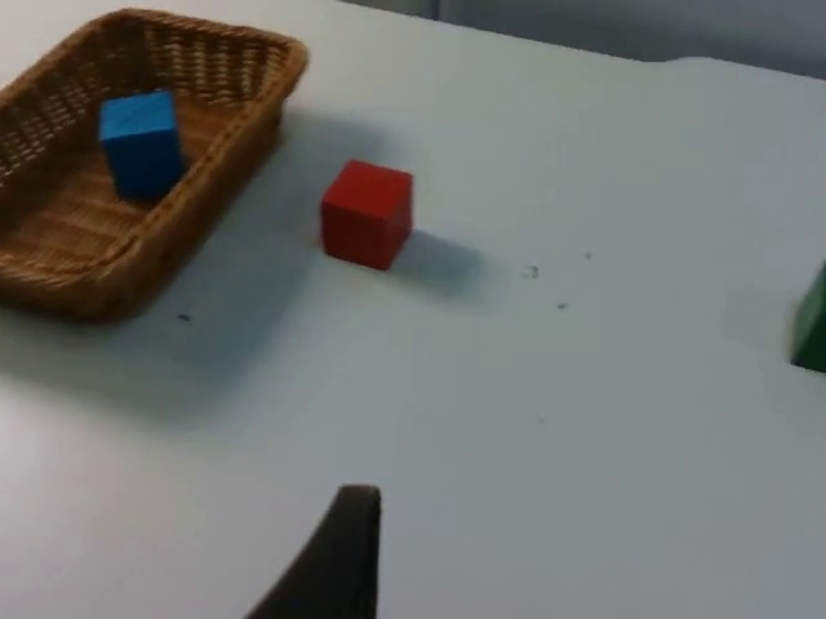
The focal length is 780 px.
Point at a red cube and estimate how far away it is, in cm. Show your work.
Pixel: (368, 203)
Edge pixels: (355, 262), (378, 167)
Size in pixels = sqrt((378 - 355)^2 + (262 - 167)^2) = 98 px
Actual size: about 6.8 cm
Depth = focal length * actual size / size in pixels = 780 * 6.8 / 98 = 54.1 cm
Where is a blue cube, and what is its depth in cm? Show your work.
Pixel: (138, 136)
Edge pixels: (132, 97), (149, 199)
Size in pixels = sqrt((149 - 132)^2 + (199 - 97)^2) = 103 px
Actual size: about 7.3 cm
Depth = focal length * actual size / size in pixels = 780 * 7.3 / 103 = 55.3 cm
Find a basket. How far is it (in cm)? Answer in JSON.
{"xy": [75, 277], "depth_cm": 45.1}
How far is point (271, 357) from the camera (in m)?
0.502
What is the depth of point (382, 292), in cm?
53.9
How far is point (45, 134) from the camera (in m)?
0.612
